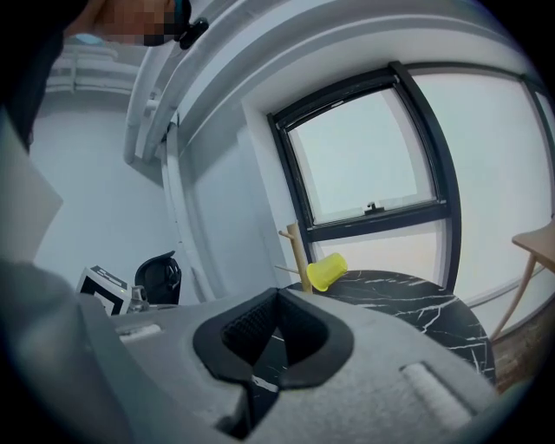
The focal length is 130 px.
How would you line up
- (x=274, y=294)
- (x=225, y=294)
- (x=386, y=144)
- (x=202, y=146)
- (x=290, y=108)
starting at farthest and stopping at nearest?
(x=225, y=294) > (x=202, y=146) > (x=290, y=108) > (x=386, y=144) > (x=274, y=294)

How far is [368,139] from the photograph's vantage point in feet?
2.04

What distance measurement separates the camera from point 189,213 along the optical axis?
117.3 centimetres

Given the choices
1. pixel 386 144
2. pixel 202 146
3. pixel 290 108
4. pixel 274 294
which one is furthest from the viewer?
pixel 202 146

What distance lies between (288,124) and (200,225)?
3.590 ft

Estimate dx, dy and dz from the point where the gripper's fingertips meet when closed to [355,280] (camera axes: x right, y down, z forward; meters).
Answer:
(0.347, 0.214, 0.402)

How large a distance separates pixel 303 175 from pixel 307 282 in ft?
2.45

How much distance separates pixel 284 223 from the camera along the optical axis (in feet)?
2.31

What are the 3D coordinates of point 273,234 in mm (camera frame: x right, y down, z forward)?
(-28, 67, 649)

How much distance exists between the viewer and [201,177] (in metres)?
0.94

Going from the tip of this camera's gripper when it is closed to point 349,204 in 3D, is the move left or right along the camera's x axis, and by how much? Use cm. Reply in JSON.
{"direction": "right", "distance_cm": 45.7}

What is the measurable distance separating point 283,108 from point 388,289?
1209 millimetres

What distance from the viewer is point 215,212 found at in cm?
90.8

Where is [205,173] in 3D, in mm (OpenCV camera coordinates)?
(-576, -375, 901)

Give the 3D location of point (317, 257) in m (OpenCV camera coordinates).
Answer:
(0.283, 0.264, 0.918)

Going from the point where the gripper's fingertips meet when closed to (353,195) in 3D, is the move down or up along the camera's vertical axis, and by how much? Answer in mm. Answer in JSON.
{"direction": "up", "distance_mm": 216}

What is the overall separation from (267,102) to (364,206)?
0.92 m

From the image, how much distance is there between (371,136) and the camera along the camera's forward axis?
60.6 centimetres

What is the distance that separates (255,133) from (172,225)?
89.9cm

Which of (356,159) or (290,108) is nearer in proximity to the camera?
(356,159)

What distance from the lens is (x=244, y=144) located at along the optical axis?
2.072 feet

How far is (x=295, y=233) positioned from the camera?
29.7cm

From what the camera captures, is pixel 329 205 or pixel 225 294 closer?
pixel 329 205

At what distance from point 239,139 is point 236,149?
6.7cm

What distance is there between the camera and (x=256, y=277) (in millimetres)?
800

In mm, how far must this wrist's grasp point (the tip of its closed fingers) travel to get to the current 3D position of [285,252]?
563
